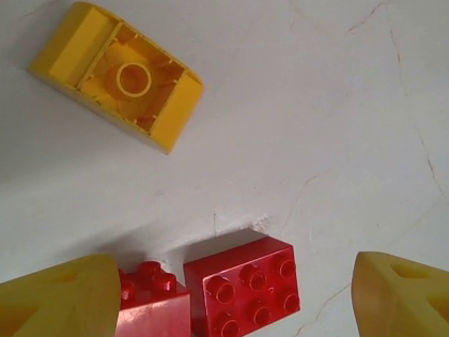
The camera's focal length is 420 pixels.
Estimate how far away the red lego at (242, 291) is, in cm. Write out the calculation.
Physical size ≈ 3.5 cm
Opposite edges: (229, 250), (256, 330)
Apparent size = √((256 − 229)² + (330 − 250)²) = 84 px
Distance = focal length × physical size / apparent size = 420 × 3.5 / 84 = 17.5 cm
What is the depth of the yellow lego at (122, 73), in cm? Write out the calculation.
Physical size ≈ 5.9 cm
Opposite edges: (55, 33), (189, 114)
Apparent size = √((189 − 55)² + (114 − 33)²) = 157 px
Distance = focal length × physical size / apparent size = 420 × 5.9 / 157 = 15.8 cm
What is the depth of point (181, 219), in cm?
18.7
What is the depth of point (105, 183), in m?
0.171
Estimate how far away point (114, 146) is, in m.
0.173
